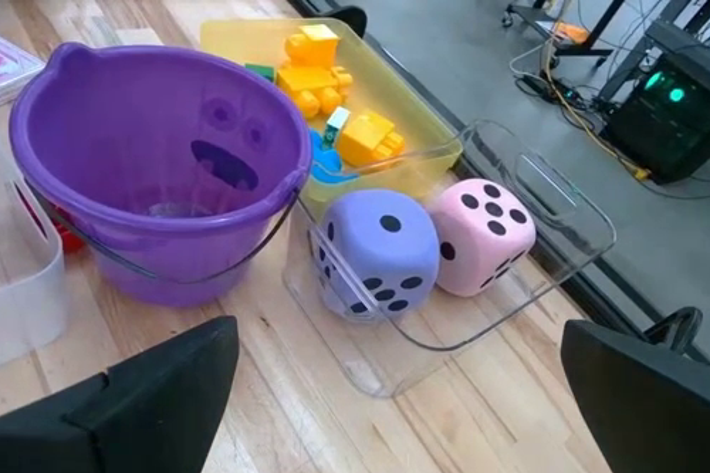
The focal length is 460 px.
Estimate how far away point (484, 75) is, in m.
2.737
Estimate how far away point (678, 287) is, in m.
2.009
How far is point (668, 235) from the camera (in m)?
2.250
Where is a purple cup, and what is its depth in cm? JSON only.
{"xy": [162, 171], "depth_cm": 37.3}
